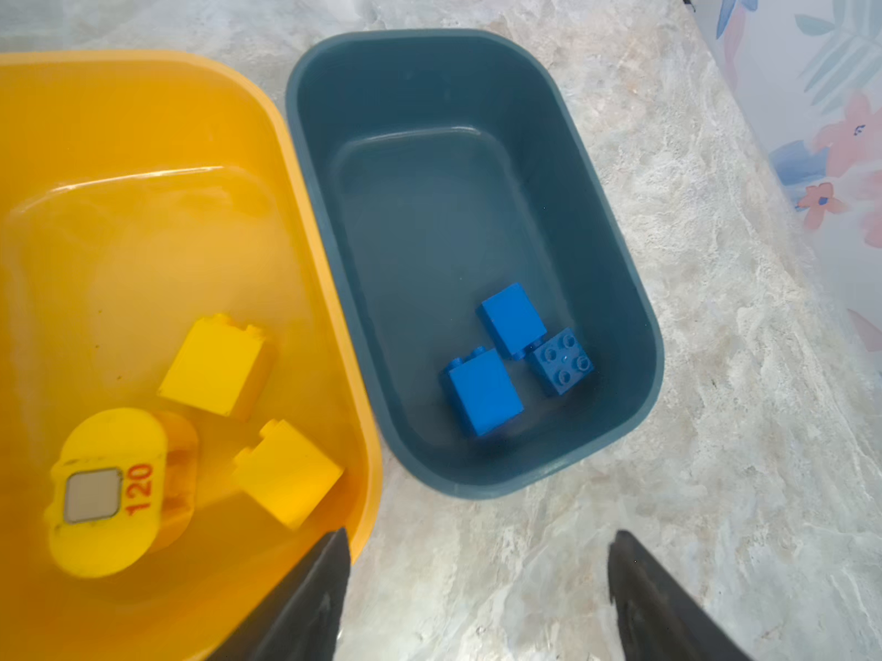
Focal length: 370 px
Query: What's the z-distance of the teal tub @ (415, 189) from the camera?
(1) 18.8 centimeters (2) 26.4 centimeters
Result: 2
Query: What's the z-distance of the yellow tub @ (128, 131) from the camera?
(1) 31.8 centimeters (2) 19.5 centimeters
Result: 2
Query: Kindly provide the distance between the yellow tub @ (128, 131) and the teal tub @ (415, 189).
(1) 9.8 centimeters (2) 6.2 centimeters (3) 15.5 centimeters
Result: 3
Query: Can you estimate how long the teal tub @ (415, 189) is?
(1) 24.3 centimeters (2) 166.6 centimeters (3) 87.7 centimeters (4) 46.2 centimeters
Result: 1
